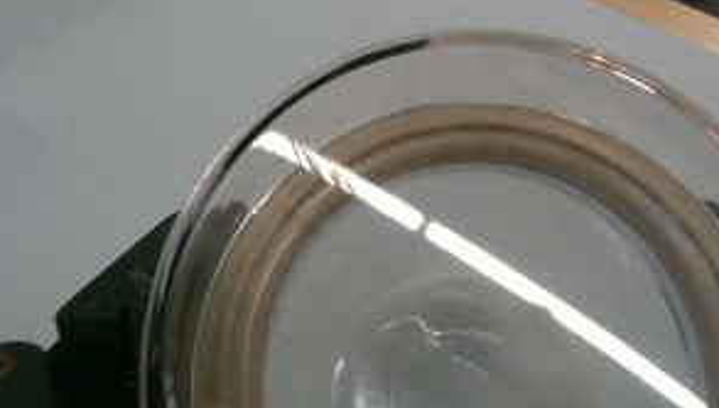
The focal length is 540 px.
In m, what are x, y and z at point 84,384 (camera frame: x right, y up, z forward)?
(-0.033, -0.022, 0.069)

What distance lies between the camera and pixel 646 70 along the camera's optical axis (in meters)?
0.23

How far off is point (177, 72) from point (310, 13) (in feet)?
0.23

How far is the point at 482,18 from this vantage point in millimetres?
257

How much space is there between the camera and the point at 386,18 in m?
0.26

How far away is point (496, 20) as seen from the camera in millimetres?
256

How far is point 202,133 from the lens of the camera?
23.9cm

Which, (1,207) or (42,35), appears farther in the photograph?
(42,35)

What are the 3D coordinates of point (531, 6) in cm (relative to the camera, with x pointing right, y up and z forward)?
(8.6, 9.9, 25.8)

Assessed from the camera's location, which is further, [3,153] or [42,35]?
[42,35]

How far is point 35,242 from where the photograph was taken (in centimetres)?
22.1

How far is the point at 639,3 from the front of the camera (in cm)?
27.5

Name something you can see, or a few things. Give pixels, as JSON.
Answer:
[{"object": "glass jar", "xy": [501, 293]}]

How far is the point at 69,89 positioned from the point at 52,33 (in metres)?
0.04

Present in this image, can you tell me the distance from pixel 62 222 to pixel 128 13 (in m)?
0.12

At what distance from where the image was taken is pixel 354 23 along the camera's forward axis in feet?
0.87

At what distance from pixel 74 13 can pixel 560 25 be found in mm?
245
